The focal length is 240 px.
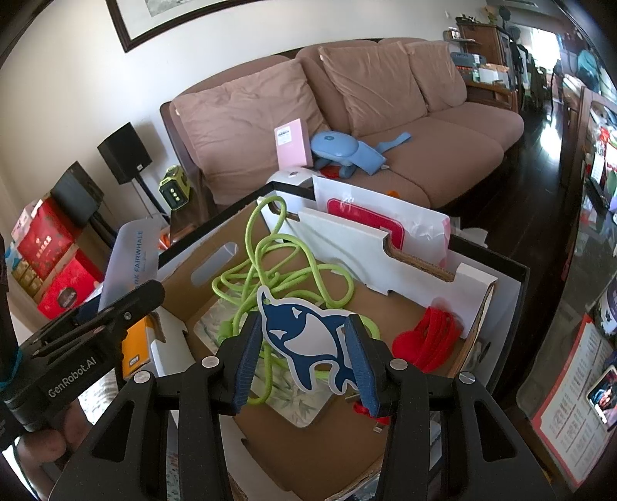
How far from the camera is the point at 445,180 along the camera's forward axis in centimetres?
64.6

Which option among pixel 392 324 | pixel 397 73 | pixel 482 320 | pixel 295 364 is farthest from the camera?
pixel 397 73

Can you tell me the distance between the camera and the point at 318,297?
203mm

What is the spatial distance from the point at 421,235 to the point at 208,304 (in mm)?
233

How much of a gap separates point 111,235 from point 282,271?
1.01 m

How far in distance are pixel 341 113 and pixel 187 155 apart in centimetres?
71.7

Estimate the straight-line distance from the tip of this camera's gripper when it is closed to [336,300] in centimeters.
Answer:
7.7

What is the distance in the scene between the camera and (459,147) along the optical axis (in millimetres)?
697

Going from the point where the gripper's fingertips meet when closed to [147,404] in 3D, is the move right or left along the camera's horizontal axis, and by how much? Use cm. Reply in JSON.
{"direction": "left", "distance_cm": 4.8}

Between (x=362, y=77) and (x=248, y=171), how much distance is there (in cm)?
71.4

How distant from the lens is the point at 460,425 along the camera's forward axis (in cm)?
4.4

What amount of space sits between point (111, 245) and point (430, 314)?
120.2 cm

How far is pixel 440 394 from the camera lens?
61 mm

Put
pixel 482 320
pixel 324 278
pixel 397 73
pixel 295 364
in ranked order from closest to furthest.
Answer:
pixel 482 320 → pixel 295 364 → pixel 324 278 → pixel 397 73

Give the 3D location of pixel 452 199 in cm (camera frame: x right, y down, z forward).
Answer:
(50.8, -19.1, 67.6)

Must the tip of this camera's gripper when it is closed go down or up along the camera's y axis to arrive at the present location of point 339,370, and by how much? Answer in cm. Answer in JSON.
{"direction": "down", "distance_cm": 2.3}

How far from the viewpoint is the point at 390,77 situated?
0.87m

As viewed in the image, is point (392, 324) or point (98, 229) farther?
point (98, 229)

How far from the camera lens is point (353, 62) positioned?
2.677 feet

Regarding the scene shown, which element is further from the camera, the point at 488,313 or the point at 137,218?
the point at 137,218

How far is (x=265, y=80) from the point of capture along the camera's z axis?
739 mm

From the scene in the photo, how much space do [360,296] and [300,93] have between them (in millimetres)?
897

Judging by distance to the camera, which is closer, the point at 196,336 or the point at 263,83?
the point at 196,336

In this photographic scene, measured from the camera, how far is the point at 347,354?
111mm

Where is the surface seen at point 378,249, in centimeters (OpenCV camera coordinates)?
(5.2, -0.4, 15.6)

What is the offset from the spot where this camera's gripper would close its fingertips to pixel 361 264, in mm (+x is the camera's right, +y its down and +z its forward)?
(46, -30, 56)

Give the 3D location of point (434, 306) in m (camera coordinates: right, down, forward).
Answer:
(0.089, 0.034, 0.141)
